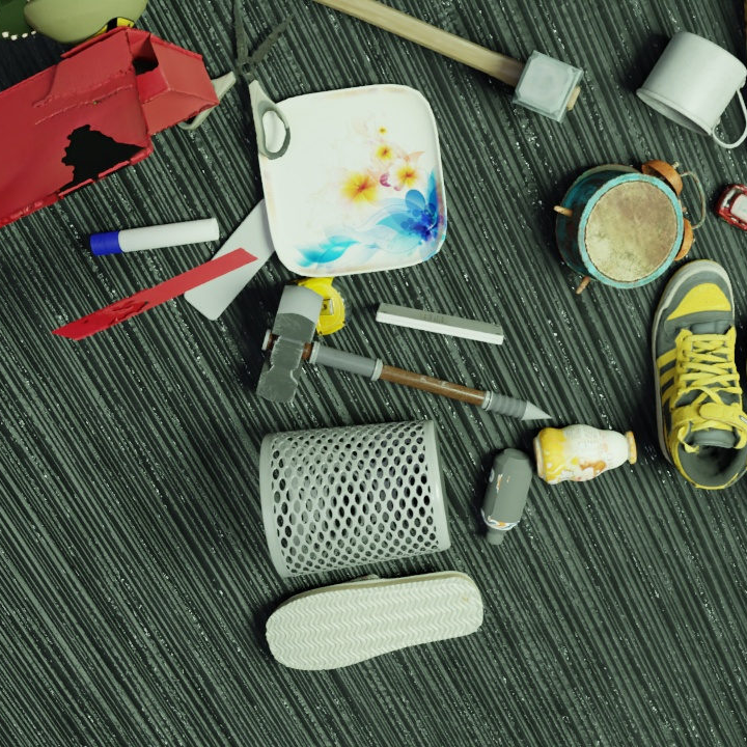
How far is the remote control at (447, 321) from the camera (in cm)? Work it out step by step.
Edge pixels: (377, 311), (504, 336)
Real size across the line of sight ≈ 13.9 cm
Size in the image = √((504 − 377)² + (336 − 311)²) = 129 px
Focal length ≈ 950 px
Distance from the camera = focal length × real size / size in the image = 950 × 13.9 / 129 = 102.4 cm
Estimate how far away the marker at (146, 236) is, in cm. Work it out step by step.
Edge pixels: (90, 246), (219, 228)
Real size across the line of sight ≈ 14.0 cm
Size in the image = √((219 − 90)² + (246 − 228)²) = 130 px
Distance from the camera = focal length × real size / size in the image = 950 × 14.0 / 130 = 102.3 cm
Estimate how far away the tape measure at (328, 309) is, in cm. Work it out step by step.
Edge pixels: (313, 277), (336, 332)
Real size across the line of sight ≈ 6.4 cm
Size in the image = √((336 − 313)² + (332 − 277)²) = 60 px
Distance from the camera = focal length × real size / size in the image = 950 × 6.4 / 60 = 101.3 cm
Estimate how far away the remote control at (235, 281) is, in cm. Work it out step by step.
Edge pixels: (265, 204), (185, 299)
Real size across the line of sight ≈ 13.5 cm
Size in the image = √((265 − 185)² + (299 − 204)²) = 124 px
Distance from the camera = focal length × real size / size in the image = 950 × 13.5 / 124 = 103.4 cm
